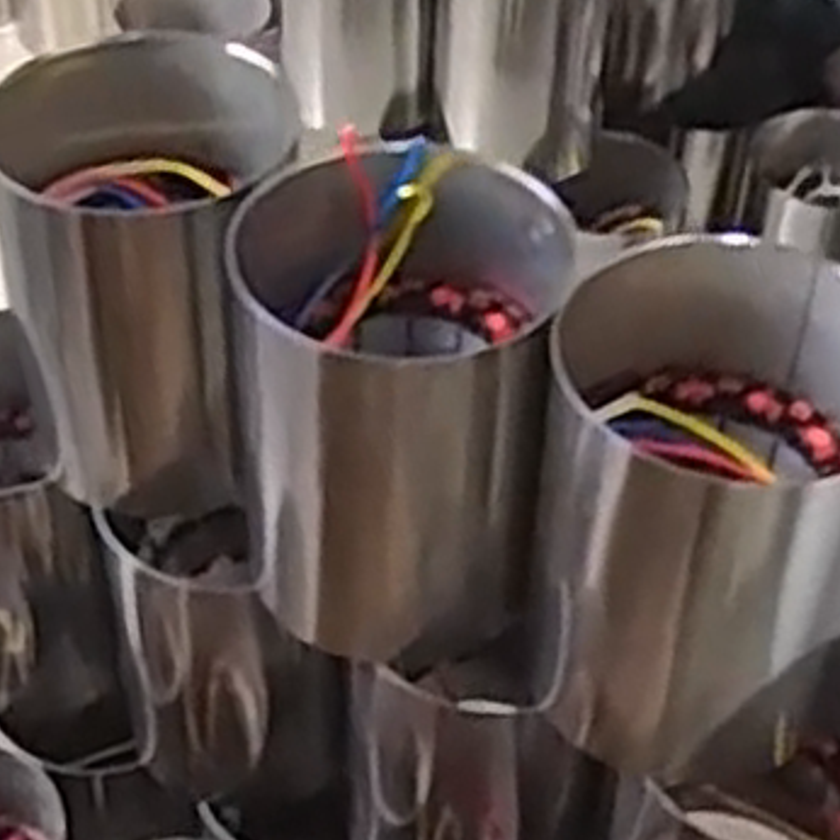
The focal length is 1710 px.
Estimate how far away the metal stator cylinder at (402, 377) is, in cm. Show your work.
Edges: (421, 138), (337, 658)
True span ≈ 20.4 cm
Apparent span = sqrt((421 - 337)^2 + (658 - 138)^2) = 527 px
Depth = focal length * true span / apparent span = 1710 * 20.4 / 527 = 66.2 cm
